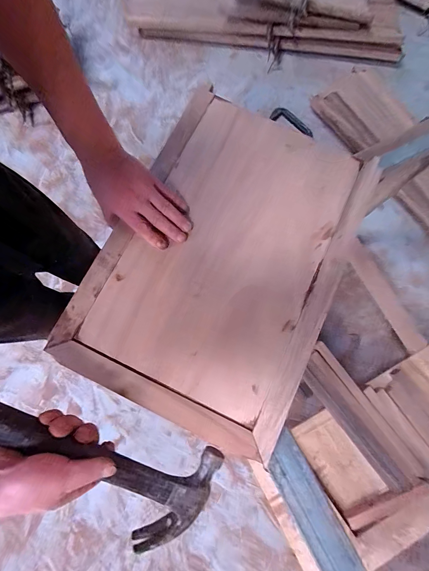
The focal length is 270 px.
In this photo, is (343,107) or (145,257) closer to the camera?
(145,257)

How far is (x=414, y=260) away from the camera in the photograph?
1.222 m

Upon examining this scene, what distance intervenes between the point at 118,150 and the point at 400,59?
6.055 ft

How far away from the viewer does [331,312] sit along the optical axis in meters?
1.164

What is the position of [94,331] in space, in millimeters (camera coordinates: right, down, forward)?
(-172, 66, 393)

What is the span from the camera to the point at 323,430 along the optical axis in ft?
2.870

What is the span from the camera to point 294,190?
1.465 ft

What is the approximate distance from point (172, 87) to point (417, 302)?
149.9 cm

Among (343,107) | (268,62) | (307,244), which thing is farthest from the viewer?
(268,62)

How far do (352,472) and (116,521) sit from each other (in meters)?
0.823

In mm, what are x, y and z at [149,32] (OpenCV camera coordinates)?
(-348, -1356, 1475)

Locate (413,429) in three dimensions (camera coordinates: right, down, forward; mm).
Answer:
(621, 451, 844)

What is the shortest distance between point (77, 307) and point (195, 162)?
0.296 m

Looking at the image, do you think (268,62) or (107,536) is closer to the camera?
(107,536)

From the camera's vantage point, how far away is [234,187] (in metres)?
0.449

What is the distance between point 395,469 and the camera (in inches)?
32.32

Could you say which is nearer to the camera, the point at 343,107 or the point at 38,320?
the point at 38,320

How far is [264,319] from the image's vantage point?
0.402 meters

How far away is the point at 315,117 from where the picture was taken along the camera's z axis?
4.323ft

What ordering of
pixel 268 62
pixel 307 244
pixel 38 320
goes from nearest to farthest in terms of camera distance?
pixel 307 244 → pixel 38 320 → pixel 268 62

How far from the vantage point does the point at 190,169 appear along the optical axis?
453 millimetres

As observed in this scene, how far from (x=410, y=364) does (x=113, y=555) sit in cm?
120.7

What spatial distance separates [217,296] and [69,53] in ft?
1.121
